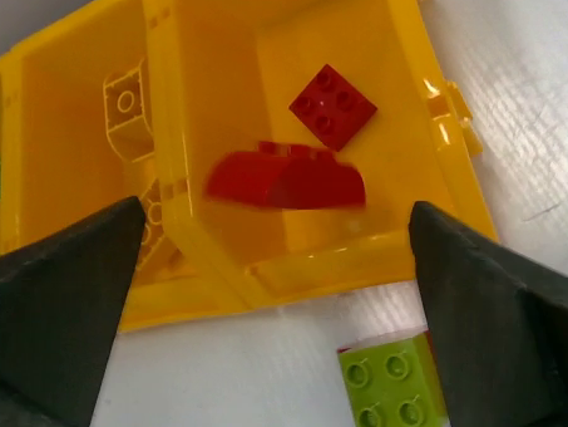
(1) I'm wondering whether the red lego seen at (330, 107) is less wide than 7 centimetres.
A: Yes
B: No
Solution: A
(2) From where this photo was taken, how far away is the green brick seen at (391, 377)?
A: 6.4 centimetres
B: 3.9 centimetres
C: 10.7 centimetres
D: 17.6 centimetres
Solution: D
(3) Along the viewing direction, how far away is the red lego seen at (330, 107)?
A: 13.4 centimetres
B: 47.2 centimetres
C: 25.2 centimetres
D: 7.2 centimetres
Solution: C
